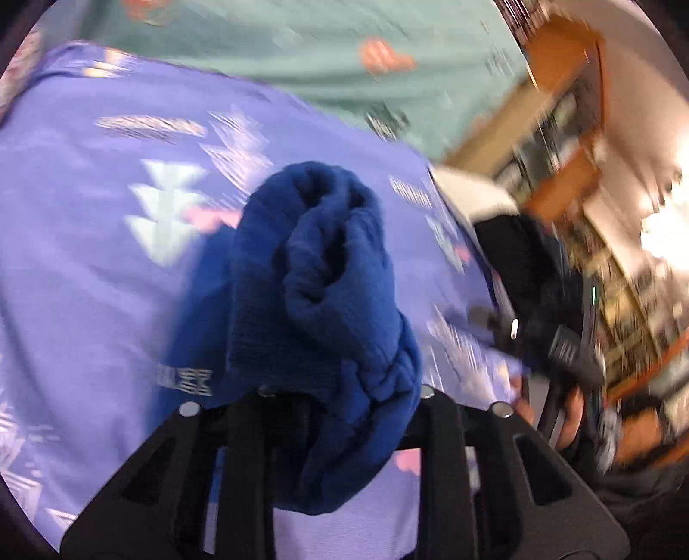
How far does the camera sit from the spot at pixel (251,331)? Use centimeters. 9 cm
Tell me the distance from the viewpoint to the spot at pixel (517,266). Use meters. 0.60 m
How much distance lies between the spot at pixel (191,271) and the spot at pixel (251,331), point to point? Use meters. 0.19 m
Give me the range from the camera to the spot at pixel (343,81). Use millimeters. 536 mm
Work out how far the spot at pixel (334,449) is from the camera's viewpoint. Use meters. 0.07 m
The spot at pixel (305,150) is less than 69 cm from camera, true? yes
